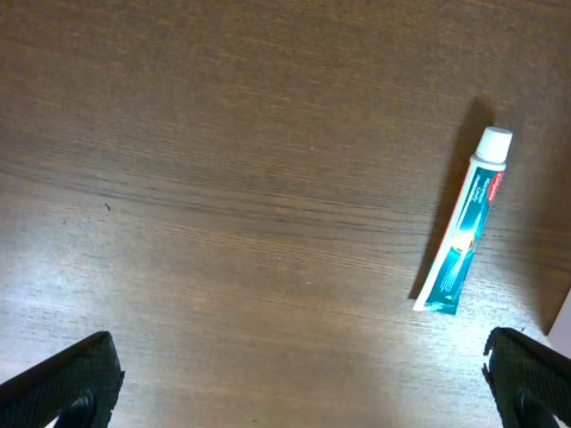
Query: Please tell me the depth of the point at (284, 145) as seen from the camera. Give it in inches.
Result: ~10.1 in.
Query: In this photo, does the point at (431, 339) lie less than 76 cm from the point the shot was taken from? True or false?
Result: True.
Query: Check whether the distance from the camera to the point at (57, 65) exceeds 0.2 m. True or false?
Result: True.
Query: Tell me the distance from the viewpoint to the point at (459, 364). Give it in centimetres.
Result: ~32.3 cm.
